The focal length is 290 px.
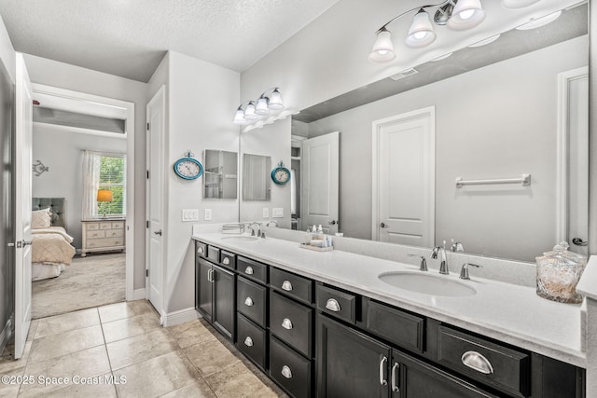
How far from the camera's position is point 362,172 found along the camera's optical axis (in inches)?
76.2

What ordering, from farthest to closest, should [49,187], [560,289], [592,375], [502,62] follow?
[49,187] → [502,62] → [560,289] → [592,375]

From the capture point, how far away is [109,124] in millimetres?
5781

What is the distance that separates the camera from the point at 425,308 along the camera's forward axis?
1009 millimetres

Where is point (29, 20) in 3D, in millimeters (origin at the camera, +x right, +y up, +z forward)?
(-2205, 1467, 2348)

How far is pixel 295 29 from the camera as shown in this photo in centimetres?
251

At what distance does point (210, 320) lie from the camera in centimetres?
253

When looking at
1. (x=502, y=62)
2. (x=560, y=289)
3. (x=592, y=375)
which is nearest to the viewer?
(x=592, y=375)

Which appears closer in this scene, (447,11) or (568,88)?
(568,88)

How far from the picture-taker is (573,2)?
1142 millimetres

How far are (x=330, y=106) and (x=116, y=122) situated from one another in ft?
18.0

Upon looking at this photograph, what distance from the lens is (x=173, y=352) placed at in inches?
90.0

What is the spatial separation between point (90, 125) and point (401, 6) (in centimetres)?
605

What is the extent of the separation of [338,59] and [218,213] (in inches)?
76.0

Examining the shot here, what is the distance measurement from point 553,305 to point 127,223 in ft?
12.5

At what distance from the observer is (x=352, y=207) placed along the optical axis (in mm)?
2012

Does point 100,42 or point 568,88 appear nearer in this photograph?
point 568,88

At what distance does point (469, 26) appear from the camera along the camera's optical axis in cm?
138

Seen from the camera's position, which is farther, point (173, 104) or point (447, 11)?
point (173, 104)

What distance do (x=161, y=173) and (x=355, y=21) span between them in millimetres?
2254

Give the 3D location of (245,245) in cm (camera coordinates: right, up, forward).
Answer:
(-42, -37, 227)

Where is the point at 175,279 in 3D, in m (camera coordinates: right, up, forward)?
(-1.21, -0.79, 2.84)

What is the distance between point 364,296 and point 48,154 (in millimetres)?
7156
